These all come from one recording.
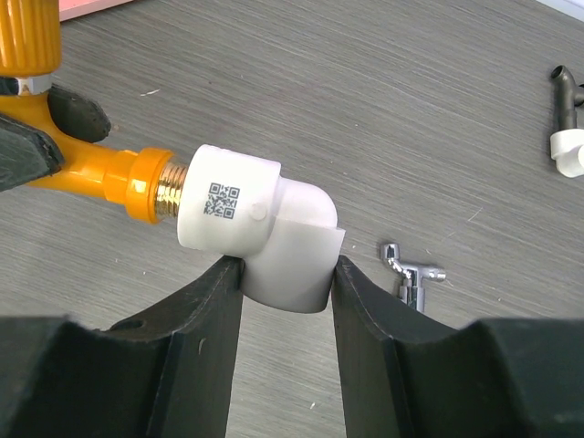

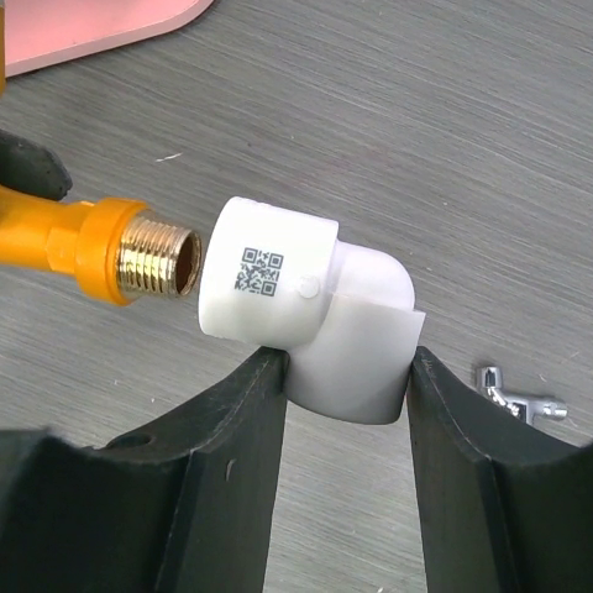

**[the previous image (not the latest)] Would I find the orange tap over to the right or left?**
left

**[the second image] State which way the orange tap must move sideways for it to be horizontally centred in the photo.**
right

